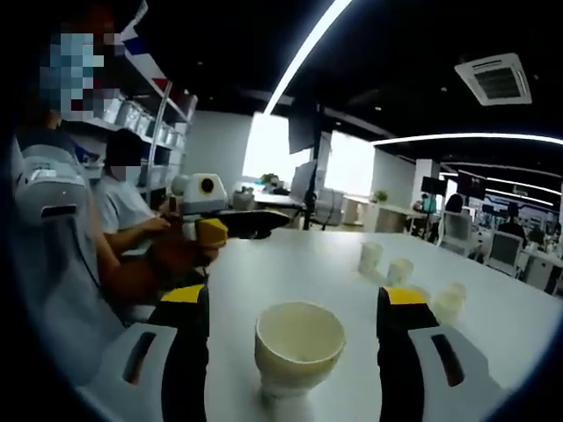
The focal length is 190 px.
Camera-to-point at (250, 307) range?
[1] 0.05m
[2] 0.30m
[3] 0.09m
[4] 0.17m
2

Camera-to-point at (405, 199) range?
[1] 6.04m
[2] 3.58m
1

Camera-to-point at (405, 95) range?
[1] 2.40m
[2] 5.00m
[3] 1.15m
1

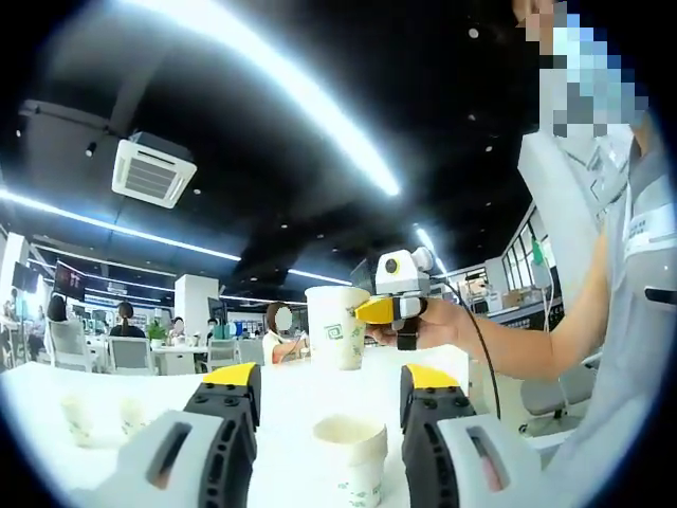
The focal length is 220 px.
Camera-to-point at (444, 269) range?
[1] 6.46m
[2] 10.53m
1

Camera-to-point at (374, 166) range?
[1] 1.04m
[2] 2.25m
2

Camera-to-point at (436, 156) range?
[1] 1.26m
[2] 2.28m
2

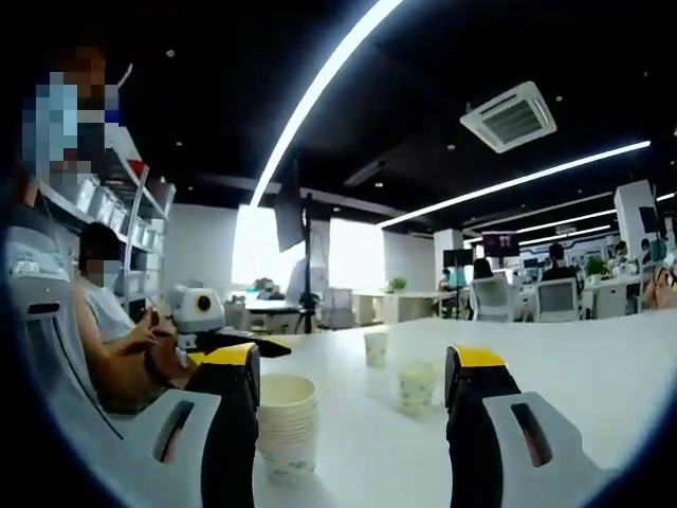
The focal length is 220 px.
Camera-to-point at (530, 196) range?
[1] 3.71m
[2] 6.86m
1

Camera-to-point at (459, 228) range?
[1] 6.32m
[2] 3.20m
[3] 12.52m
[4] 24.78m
1

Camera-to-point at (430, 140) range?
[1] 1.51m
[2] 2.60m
2

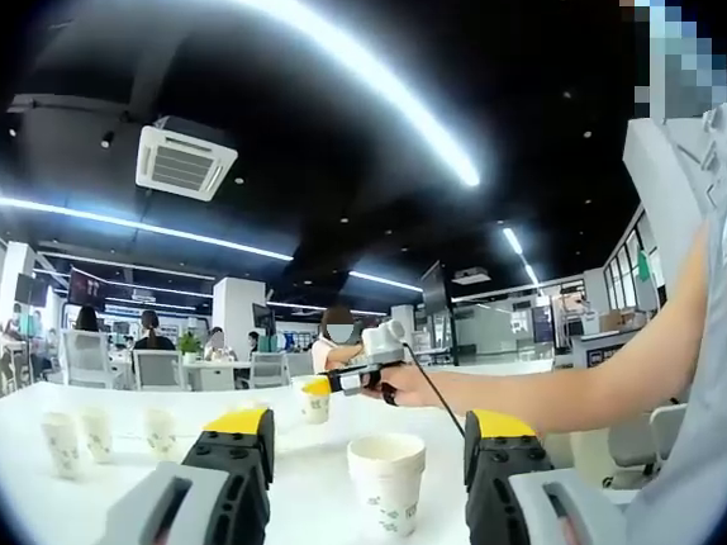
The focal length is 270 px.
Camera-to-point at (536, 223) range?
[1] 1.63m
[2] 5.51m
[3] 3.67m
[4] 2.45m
3

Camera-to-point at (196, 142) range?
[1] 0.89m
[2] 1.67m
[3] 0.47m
2

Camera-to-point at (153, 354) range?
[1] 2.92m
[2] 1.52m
2

